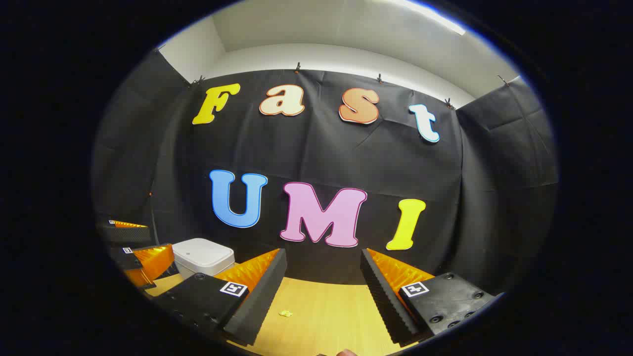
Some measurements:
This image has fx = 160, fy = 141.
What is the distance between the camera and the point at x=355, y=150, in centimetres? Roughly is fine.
Approximately 72 cm.
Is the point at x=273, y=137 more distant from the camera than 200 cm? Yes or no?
no
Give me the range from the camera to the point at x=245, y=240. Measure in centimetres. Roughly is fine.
Its depth is about 72 cm.
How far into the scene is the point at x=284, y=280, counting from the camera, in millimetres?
That's 737 mm.
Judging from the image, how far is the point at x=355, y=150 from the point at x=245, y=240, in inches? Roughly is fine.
Best guess: 30 in.
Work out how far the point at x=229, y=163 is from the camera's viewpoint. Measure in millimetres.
It's roughly 695 mm from the lens.
